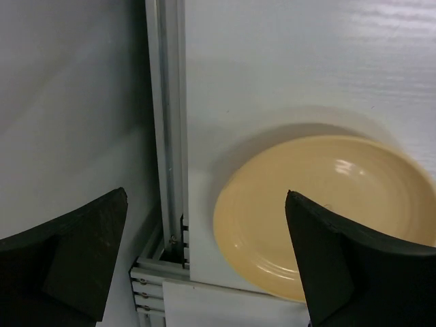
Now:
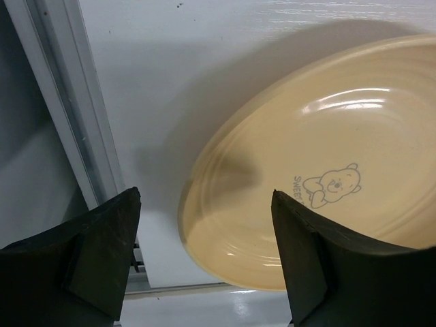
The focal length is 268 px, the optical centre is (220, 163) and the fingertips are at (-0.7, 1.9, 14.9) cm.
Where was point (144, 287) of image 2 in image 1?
[186, 279]
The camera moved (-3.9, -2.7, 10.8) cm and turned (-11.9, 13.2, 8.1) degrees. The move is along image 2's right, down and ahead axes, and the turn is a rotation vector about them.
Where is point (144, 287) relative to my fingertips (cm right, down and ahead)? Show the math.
Same point in image 1: (186, 279)
Lens distortion: small
Corrected for the turn = (186, 279) rotated by (11.9, -13.2, -8.1) degrees = (138, 229)
Parallax in y = 229 - 287 = -58 px
Pixels from centre = 229 - 163 = 66 px
Depth = (focal length * move down - pixels from centre * move ahead) / parallax = (268 * (-2.7) - 66 * 10.8) / (-58) = (-723.6 - 712.8) / (-58) = -1436.4 / (-58) = 24.8 cm
Right of the camera = (x - centre x) * depth / focal length = (144 - 220) * 24.8 / 268 = -7.0 cm
Down from the camera = (y - centre y) * depth / focal length = (287 - 163) * 24.8 / 268 = 11.5 cm
Offset = (right, down, depth) - fingertips = (-7.0, 11.5, 24.8) - (-0.7, 1.9, 14.9) = (-6.3, 9.6, 9.9) cm
Would the fingertips close on that exact spot? no
